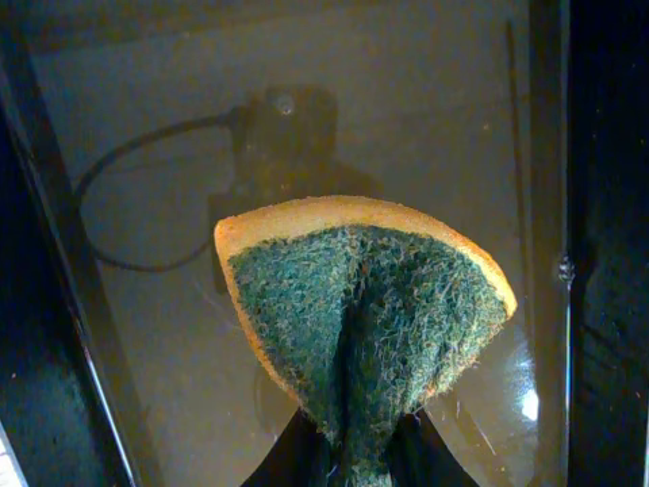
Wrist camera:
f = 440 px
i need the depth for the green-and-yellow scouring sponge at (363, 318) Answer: about 2.9 inches
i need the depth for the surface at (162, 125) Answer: about 5.4 inches
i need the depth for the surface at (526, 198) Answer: about 6.0 inches
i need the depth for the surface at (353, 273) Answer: about 2.9 inches
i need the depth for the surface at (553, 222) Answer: about 6.1 inches
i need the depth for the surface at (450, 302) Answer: about 2.9 inches
